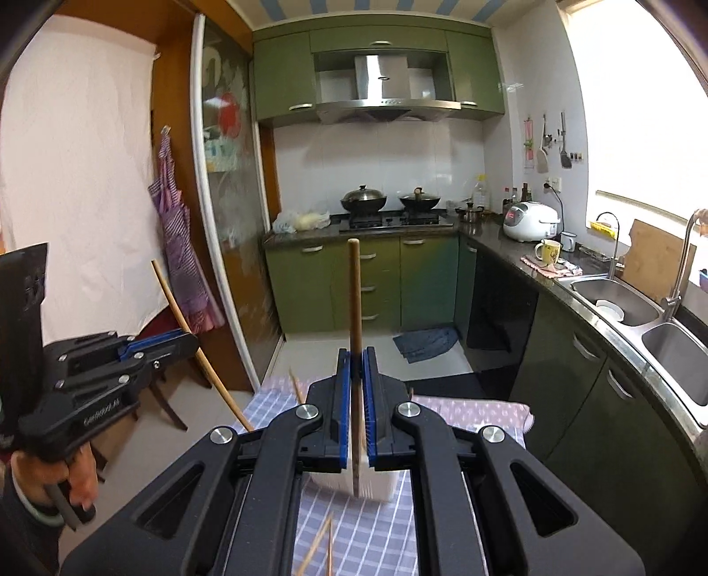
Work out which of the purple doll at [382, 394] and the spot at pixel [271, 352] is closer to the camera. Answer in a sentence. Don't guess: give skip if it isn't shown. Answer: skip
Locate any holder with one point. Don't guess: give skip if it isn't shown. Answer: [376, 484]
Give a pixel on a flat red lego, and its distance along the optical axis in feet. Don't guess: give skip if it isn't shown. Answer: skip
